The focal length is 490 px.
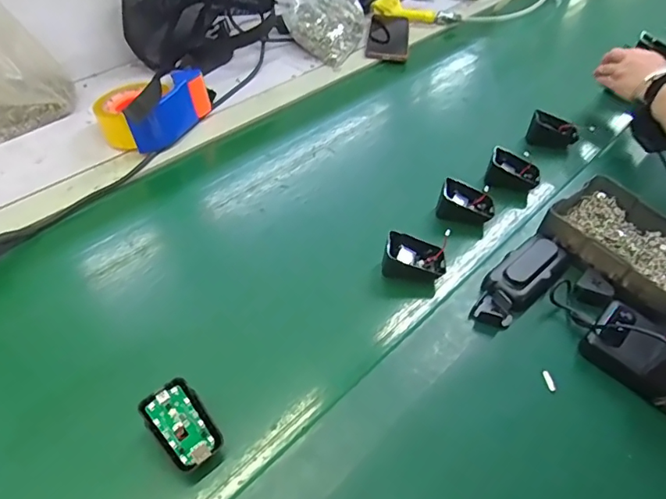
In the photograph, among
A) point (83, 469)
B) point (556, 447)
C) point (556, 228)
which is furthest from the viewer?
point (83, 469)

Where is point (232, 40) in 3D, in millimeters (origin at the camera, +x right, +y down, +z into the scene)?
(-181, -375, 880)

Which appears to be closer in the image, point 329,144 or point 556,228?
point 556,228

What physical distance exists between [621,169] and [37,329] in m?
0.868

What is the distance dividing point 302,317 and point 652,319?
0.568 meters

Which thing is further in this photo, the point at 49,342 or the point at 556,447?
the point at 49,342

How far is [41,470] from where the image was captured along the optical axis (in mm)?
592

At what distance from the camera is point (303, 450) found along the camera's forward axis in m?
0.412

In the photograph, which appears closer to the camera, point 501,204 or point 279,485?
point 279,485

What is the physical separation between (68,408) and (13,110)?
0.425 m

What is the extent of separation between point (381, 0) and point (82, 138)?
64.9 cm

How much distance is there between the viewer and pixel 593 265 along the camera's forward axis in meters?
0.559

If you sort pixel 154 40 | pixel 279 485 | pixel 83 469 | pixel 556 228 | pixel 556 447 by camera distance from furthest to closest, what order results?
pixel 154 40
pixel 83 469
pixel 556 228
pixel 556 447
pixel 279 485

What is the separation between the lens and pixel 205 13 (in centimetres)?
89.9

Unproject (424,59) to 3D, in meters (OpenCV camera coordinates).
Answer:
(0.196, -0.409, 1.070)

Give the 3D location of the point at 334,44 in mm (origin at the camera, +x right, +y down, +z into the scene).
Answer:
(2, -362, 870)

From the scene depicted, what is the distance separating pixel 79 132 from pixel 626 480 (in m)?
0.761

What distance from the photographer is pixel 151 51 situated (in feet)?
2.685

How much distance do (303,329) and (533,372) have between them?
533mm

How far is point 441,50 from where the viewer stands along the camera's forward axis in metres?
1.055

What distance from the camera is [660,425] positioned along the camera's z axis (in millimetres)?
458

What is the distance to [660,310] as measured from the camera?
520 mm

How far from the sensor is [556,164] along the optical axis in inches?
30.33
